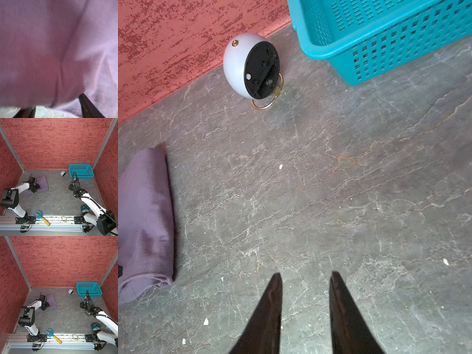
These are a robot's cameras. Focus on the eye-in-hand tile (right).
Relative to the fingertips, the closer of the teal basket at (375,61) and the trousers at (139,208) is the teal basket.
